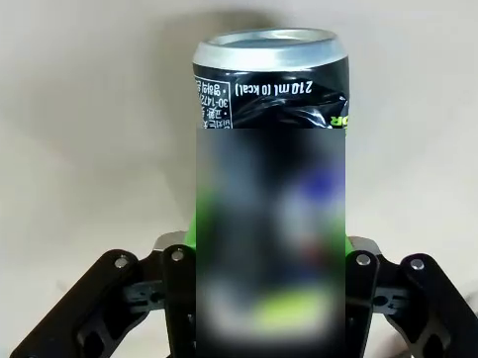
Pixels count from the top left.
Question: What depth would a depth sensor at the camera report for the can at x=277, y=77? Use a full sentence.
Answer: Along the camera's viewing axis, the can at x=277, y=77 is 10.5 cm out.

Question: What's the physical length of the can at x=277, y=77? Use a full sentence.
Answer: From one end to the other, the can at x=277, y=77 is roughly 4.9 cm.

